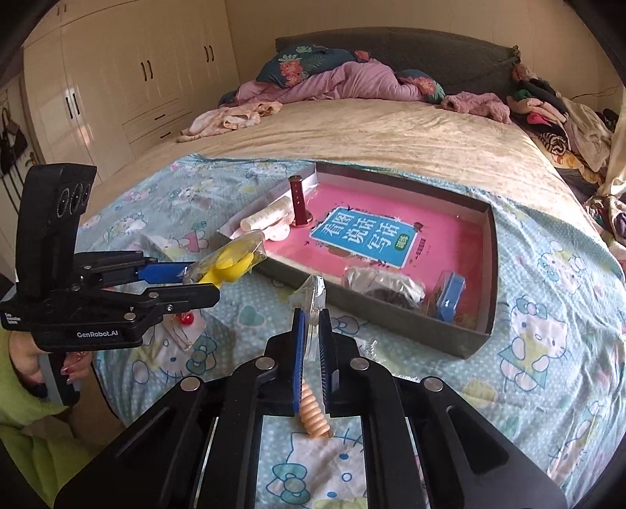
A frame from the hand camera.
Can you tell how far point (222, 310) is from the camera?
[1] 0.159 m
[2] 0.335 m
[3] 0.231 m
[3] 0.231 m
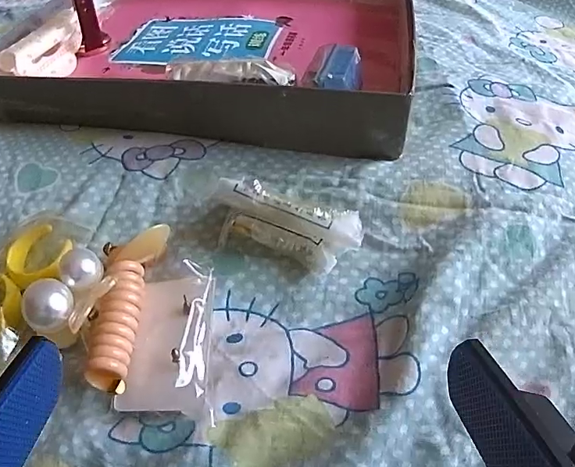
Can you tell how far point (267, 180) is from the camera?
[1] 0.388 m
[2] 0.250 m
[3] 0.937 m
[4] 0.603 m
[2] 0.250 m
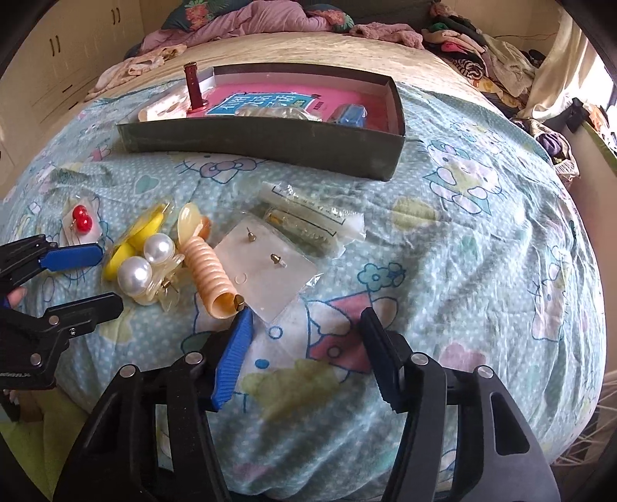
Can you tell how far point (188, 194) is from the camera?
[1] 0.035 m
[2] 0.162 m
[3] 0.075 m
[2] 0.162 m
